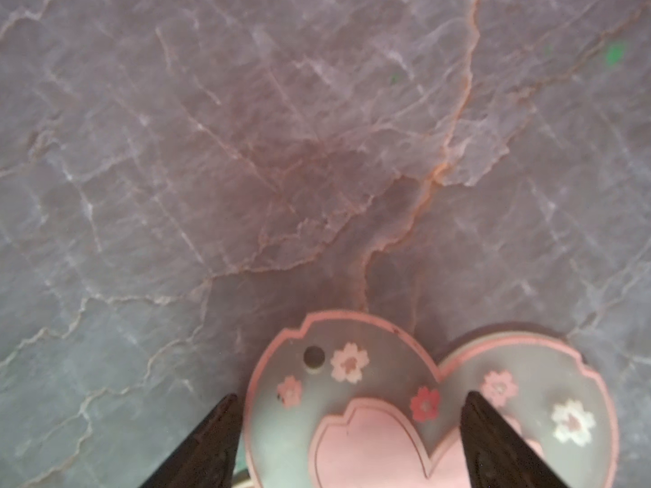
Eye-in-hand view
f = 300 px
Query: Checking: how far is the spot at pixel (378, 244) from my camera right now? Report lengths in metres.
Result: About 0.101 m.
Query: So how far is the spot at pixel (372, 439) from the spot at pixel (454, 181)? Report lengths in metres.
Result: About 0.084 m.
Query: Report the depth value at the spot at pixel (162, 169). Report lengths in metres.
Result: About 0.104 m.
